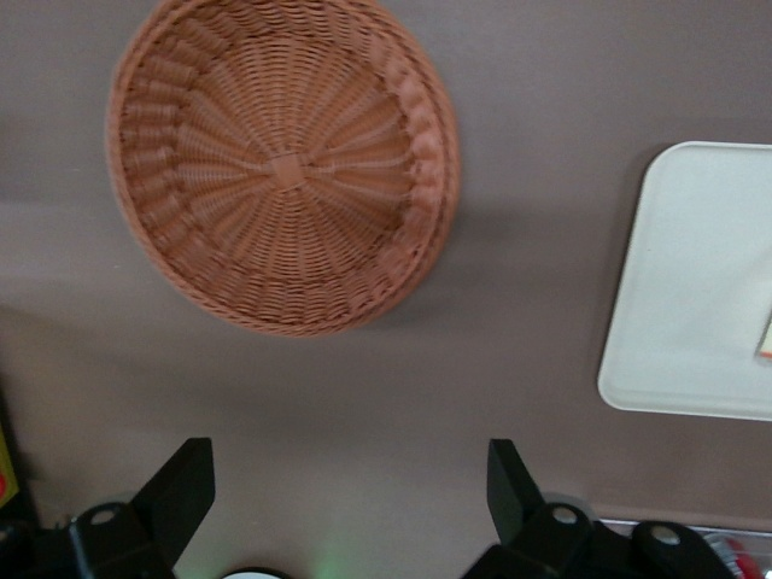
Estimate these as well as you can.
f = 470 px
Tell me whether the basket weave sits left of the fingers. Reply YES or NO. YES
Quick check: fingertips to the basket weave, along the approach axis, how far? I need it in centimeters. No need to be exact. 28
